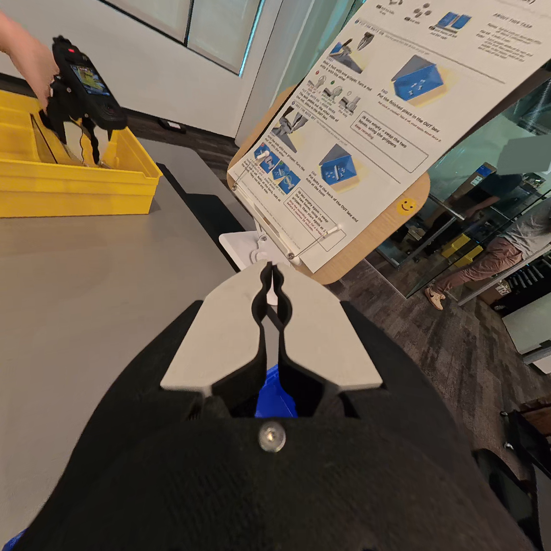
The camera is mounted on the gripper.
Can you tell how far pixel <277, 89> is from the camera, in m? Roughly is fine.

2.82

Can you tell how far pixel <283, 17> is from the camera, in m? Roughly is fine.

2.58

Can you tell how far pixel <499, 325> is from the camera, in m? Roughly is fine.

3.42

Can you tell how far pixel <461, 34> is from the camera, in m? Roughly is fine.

0.31

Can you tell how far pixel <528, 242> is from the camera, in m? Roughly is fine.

2.17

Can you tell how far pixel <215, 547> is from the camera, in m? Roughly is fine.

0.04

